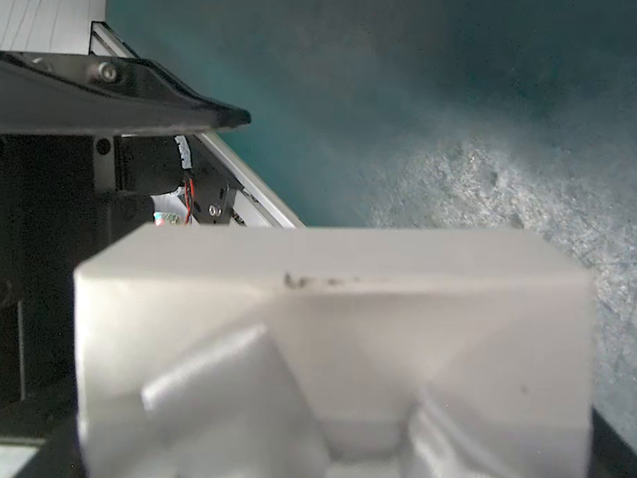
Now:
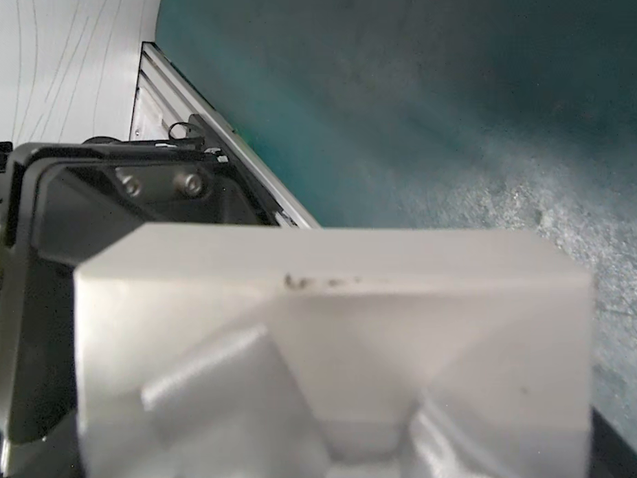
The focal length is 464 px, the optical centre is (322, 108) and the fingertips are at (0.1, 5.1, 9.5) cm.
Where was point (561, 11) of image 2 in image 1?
out of view
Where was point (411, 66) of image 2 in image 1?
[369, 36]
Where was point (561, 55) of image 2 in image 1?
[513, 19]
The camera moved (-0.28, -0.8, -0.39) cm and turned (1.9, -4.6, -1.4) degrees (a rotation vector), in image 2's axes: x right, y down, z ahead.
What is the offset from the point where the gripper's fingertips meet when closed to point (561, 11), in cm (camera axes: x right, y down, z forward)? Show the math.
In image 1: out of view, so can't triangulate
Depth by eye ≈ 25.2 cm
Right of the camera ≈ 12.9 cm
Down from the camera ≈ -4.9 cm
From the fingertips = (right, down, depth) − fingertips = (12.9, -4.9, 25.2) − (0.1, 5.1, 9.5) = (12.8, -10.0, 15.7) cm
Between the fingers? no
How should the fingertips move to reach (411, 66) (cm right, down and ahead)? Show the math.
In image 1: (369, 36)
Lens distortion: small, but non-square pixels can throw off triangulation
Depth by eye ≈ 32.9 cm
Right of the camera ≈ 6.3 cm
Down from the camera ≈ -2.7 cm
From the fingertips = (right, down, depth) − fingertips = (6.3, -2.7, 32.9) − (0.1, 5.1, 9.5) = (6.2, -7.8, 23.4) cm
Between the fingers? no
